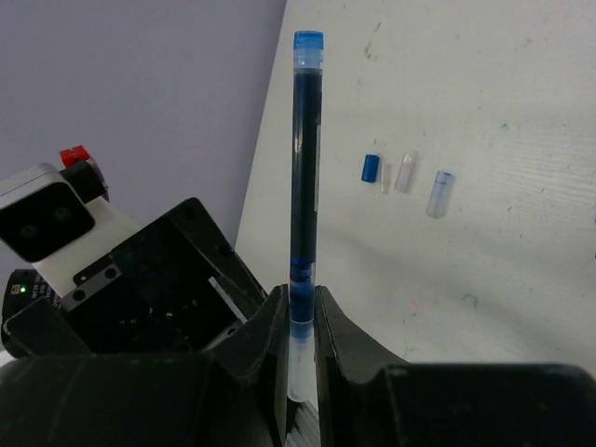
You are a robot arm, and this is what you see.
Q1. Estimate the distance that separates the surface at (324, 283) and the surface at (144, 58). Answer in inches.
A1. Straight line: 19.9 inches.

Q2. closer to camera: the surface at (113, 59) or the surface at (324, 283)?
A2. The surface at (324, 283), by the look of it.

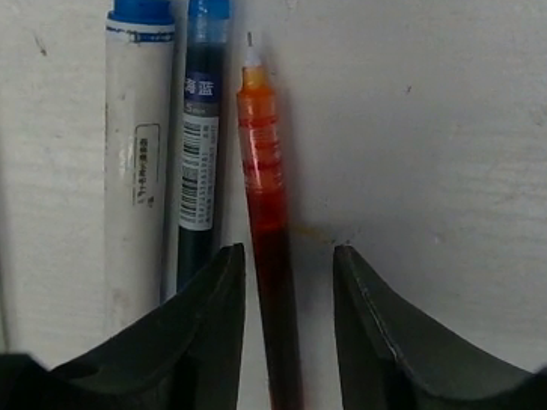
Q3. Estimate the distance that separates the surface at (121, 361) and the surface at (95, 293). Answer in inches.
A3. Straight line: 4.0 inches.

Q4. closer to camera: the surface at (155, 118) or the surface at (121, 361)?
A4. The surface at (121, 361), by the look of it.

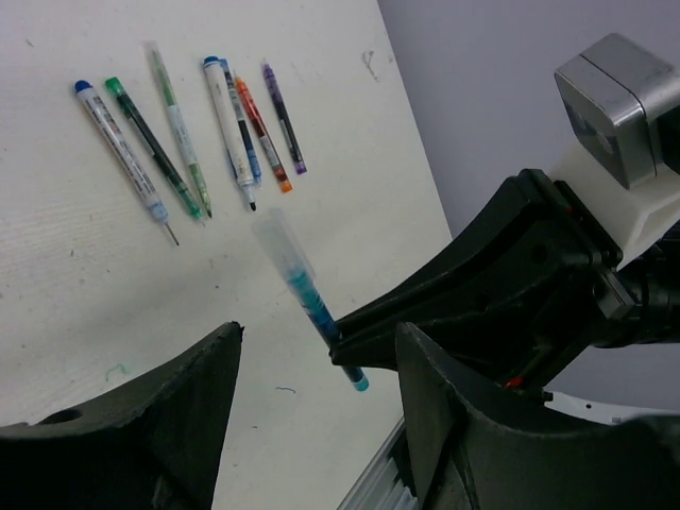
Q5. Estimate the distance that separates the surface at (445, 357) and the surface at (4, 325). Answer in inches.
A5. Straight line: 9.8 inches.

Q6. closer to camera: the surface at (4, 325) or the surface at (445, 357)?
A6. The surface at (445, 357), by the look of it.

